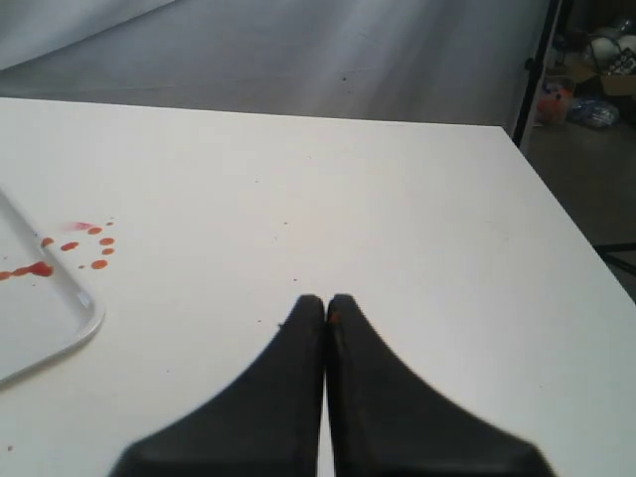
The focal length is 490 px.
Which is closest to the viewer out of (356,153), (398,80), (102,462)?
(102,462)

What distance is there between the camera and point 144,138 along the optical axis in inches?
25.33

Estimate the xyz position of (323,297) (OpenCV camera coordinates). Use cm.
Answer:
(0.5, 6.6, 42.1)

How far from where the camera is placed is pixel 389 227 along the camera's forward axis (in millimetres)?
517

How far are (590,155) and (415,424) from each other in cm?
265.3

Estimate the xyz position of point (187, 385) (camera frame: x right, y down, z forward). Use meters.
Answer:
(-0.089, 0.113, 0.339)

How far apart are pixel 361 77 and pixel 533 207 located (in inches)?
33.86

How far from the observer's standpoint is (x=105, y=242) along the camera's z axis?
18.05 inches

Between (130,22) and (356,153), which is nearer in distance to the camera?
(356,153)

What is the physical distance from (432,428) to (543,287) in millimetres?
438

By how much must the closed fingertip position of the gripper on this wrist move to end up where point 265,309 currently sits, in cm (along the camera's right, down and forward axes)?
(-4.4, 4.0, 28.4)

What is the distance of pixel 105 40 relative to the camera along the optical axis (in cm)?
127.0

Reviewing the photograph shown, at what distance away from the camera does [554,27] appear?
41.17 inches

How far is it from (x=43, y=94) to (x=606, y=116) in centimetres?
257.9

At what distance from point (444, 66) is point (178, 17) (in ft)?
2.26

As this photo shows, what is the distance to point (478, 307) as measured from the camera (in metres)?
0.43

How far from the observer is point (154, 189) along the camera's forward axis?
54.2cm

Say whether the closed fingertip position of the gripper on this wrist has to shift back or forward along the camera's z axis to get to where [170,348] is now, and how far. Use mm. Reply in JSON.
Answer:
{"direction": "forward", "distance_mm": 244}

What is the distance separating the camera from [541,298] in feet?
1.45

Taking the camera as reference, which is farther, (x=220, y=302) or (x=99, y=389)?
(x=220, y=302)

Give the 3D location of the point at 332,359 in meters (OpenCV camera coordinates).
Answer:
(0.003, 0.028, 0.098)

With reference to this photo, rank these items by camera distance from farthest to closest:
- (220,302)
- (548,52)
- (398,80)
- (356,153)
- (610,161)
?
(610,161), (398,80), (548,52), (356,153), (220,302)

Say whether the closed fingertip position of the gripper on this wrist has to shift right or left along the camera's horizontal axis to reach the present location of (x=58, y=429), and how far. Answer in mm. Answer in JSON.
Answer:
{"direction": "left", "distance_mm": 162}

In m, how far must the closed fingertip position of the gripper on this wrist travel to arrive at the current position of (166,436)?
0.07

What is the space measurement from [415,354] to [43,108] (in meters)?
0.62

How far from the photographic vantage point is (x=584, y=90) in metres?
2.71

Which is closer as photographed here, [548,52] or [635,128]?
[548,52]
